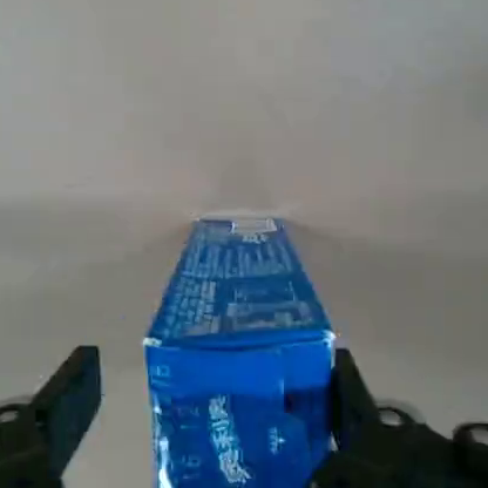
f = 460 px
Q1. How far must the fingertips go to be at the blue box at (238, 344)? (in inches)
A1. 1.6 inches

